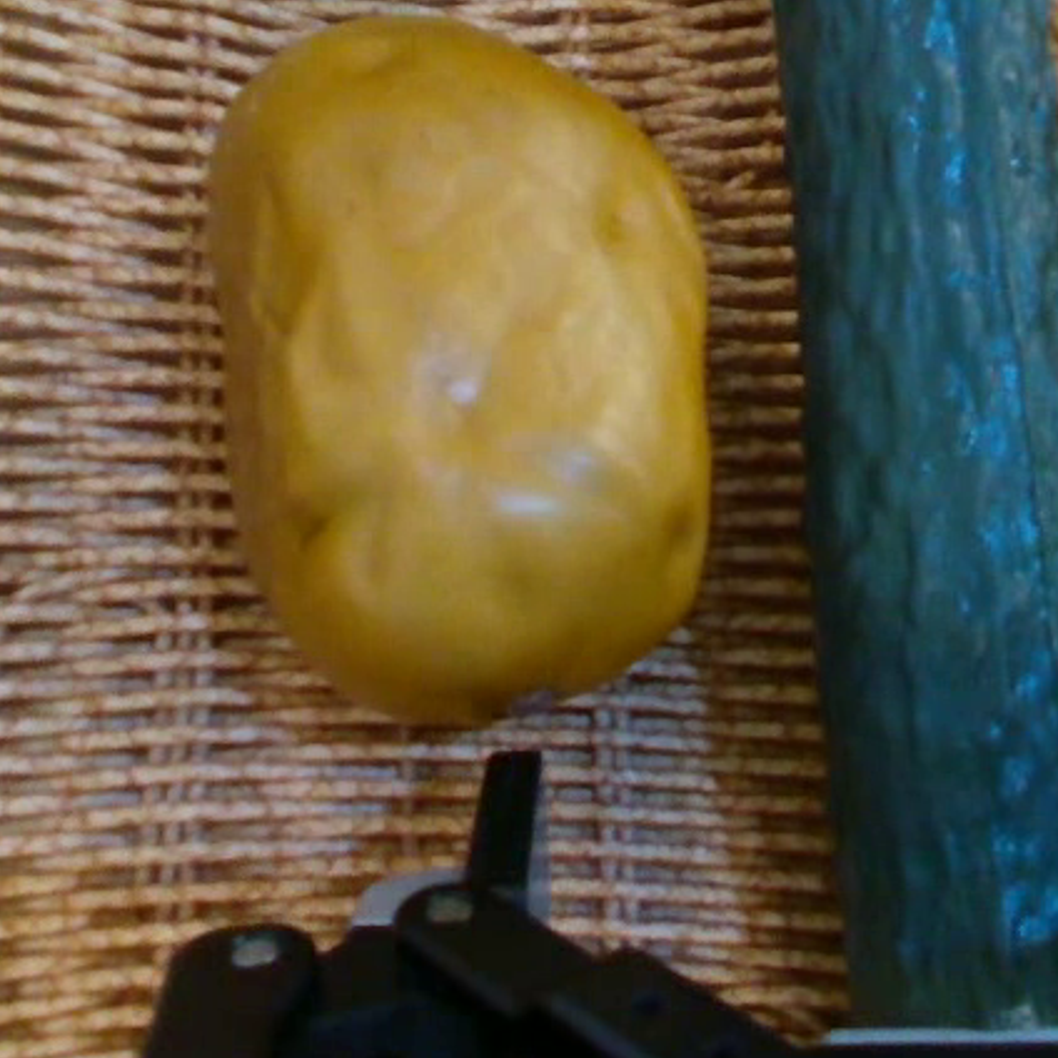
Looking at the picture, what's the actual width of the yellow-brown potato? In cm, please. Tell me briefly.

Roughly 5.8 centimetres.

From where this photo was taken, how far away is the woven basket? In cm, please. Tell me briefly.

Roughly 20.5 centimetres from the viewpoint.

distance camera the dark green cucumber
In cm, please. Tell me briefly.

Maybe 18.5 centimetres.

length the yellow-brown potato please
In cm, please. Answer in a sentence.

I'd say 8.9 centimetres.

